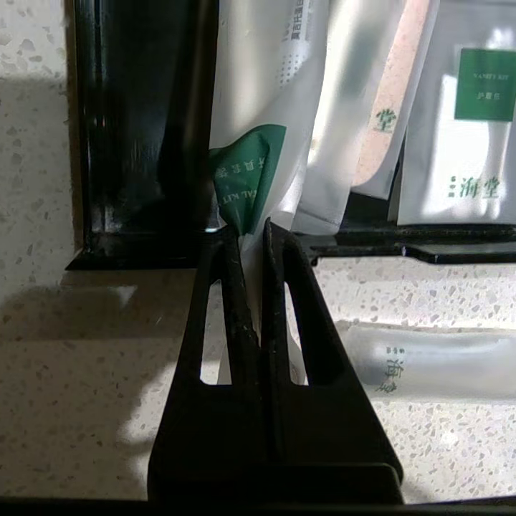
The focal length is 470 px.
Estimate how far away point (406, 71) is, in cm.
18.6
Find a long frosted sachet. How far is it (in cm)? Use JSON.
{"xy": [254, 164], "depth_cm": 14.6}
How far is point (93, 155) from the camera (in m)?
0.185
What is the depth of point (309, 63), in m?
0.151
